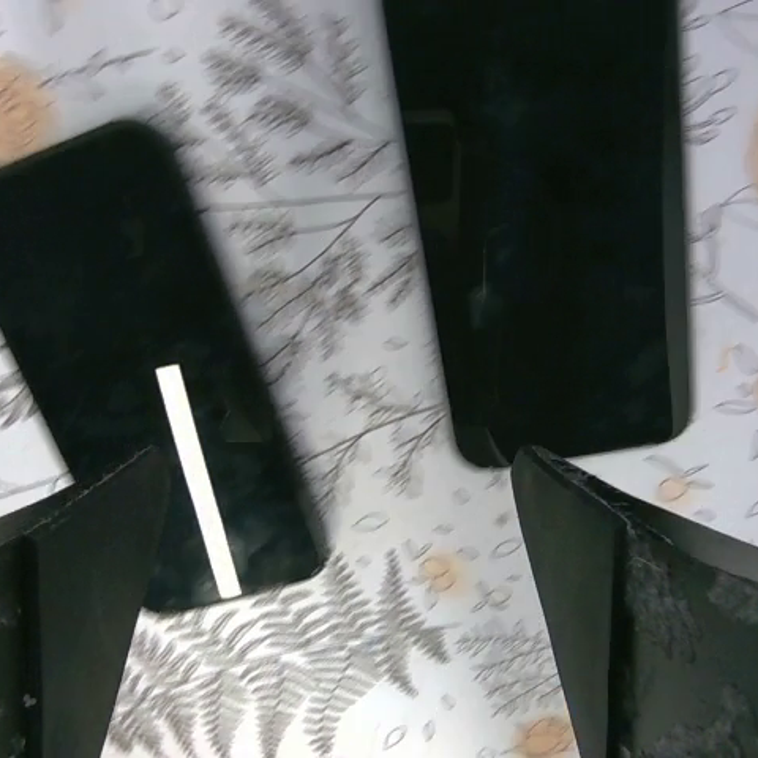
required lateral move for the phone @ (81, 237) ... left
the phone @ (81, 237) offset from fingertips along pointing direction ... 0.063 meters
